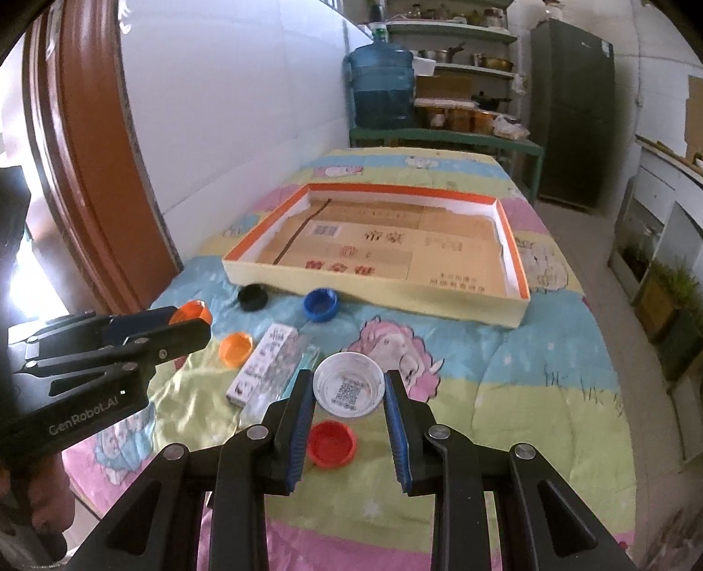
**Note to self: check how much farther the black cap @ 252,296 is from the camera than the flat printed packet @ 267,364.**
Looks like 6.4cm.

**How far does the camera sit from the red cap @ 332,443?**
Depth: 15.8cm.

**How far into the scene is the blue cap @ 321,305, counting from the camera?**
The camera is 25.7cm from the blue cap @ 321,305.

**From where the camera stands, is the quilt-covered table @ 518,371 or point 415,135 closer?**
It looks like the quilt-covered table @ 518,371 is nearer.

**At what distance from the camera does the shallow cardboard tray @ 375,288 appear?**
That's 24.3cm.

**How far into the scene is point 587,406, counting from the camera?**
It's about 15.0cm away.

